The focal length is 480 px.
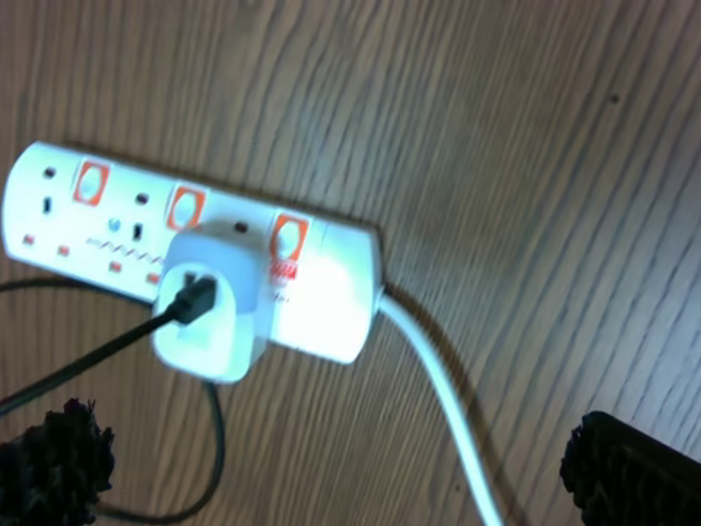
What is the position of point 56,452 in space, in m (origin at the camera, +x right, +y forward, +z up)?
(-0.048, 0.077, -0.031)

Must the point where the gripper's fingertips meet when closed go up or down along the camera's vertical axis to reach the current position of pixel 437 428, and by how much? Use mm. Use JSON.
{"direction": "down", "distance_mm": 56}

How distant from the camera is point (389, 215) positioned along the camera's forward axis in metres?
0.239

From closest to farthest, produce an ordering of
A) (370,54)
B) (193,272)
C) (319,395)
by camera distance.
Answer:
(193,272) < (370,54) < (319,395)

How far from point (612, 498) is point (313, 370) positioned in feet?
0.641

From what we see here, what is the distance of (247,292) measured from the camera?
8.06 inches

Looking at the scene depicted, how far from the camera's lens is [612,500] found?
84 mm

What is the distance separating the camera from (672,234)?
0.214 metres

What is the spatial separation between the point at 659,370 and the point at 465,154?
0.462 ft

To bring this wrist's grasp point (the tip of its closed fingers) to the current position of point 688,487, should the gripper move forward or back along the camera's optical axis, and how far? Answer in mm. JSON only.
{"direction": "back", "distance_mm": 29}

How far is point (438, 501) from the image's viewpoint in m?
0.269

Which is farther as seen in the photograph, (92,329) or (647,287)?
(92,329)

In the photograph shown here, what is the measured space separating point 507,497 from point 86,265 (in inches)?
10.29

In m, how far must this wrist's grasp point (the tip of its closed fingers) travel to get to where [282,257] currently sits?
0.141

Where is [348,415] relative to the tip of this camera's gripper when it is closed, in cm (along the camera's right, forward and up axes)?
(-0.1, 17.3, -5.2)

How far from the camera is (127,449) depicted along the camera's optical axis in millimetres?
308

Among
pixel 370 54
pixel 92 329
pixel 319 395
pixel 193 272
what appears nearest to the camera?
pixel 193 272

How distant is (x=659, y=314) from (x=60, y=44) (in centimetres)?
33.9

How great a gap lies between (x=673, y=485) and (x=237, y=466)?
0.269 metres

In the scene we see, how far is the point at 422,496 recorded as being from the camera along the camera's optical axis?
0.270 meters

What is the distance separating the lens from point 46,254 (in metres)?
0.257

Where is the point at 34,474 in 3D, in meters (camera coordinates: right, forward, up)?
(-0.048, 0.072, -0.032)

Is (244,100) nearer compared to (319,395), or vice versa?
(244,100)

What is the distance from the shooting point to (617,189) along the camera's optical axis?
0.704 feet

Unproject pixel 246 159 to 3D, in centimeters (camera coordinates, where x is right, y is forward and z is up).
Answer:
(-5.5, 24.8, 5.4)

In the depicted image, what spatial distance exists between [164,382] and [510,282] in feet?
0.692
